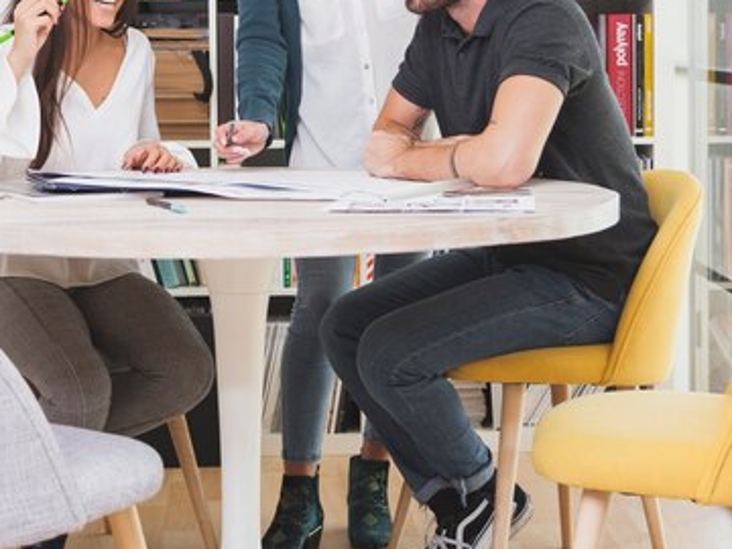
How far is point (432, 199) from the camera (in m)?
2.33
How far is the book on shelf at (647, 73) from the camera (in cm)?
429.3
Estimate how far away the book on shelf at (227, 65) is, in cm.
423.8
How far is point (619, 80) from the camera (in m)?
4.29
